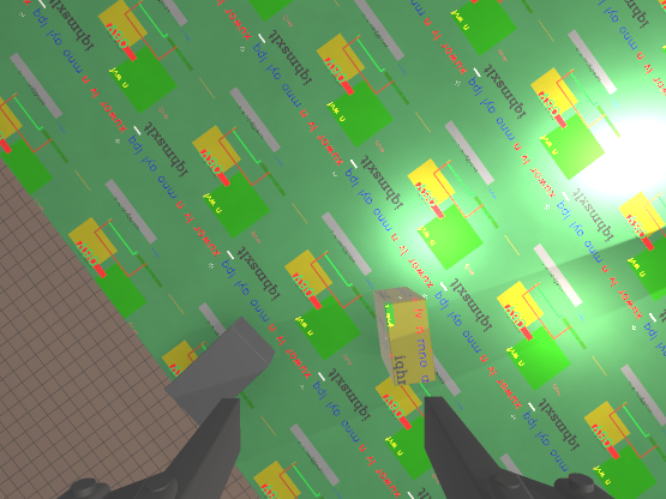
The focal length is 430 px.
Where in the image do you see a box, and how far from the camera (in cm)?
(405, 335), 35.6 cm

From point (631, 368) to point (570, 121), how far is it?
0.266m

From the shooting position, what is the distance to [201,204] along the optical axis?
1.440 ft

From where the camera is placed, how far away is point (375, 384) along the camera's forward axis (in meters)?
0.448

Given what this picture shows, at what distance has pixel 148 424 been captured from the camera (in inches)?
44.25

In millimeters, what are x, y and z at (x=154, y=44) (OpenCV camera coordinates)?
(-181, -207, 433)

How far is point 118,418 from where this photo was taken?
1.122 metres

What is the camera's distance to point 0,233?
110.2cm

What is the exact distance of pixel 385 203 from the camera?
442 mm

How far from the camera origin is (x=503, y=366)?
449 millimetres

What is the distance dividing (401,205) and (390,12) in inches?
7.75

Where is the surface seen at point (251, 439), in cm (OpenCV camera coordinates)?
(-8.5, 19.7, 44.8)

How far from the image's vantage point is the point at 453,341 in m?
0.448

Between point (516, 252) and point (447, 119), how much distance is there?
0.510ft

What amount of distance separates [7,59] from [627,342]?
69.8 centimetres
